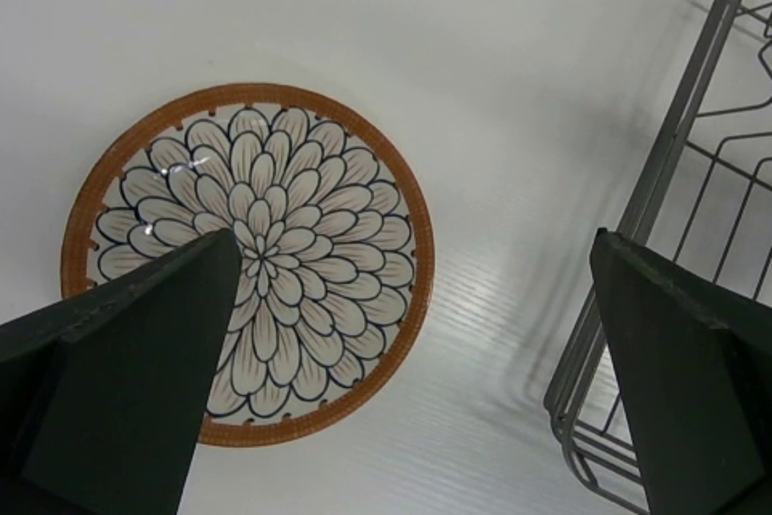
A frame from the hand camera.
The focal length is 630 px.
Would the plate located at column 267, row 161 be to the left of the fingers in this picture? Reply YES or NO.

YES

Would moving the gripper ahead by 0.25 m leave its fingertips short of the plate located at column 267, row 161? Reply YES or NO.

NO

